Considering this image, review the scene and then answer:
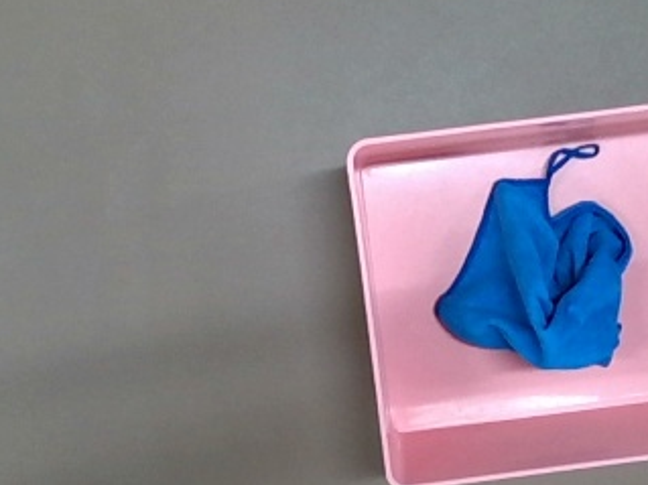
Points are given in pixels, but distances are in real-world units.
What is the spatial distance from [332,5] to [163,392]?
329mm

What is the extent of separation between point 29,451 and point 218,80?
1.107 ft

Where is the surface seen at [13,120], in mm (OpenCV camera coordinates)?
(-238, -92, 621)

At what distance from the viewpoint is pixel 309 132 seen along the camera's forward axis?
617mm

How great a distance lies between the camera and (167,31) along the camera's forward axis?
0.615m

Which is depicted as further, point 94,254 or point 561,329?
point 94,254

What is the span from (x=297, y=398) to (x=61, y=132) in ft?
0.908

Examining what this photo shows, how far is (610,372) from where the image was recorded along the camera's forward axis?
0.624 m

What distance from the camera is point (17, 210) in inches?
24.61

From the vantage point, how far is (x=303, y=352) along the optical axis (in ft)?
2.061

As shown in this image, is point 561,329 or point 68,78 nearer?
point 561,329

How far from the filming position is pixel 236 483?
0.636m

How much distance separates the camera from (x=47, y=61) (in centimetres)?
61.8

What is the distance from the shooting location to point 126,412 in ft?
2.079

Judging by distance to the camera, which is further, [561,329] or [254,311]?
[254,311]

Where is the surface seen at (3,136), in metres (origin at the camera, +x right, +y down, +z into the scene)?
(-0.247, -0.080, 0.622)

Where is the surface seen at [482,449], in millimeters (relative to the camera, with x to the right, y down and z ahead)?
(120, 157, 580)

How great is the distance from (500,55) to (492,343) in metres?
0.219

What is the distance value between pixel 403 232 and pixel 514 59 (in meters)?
0.155

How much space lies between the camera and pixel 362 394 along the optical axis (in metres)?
0.629

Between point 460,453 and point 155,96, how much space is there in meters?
0.357
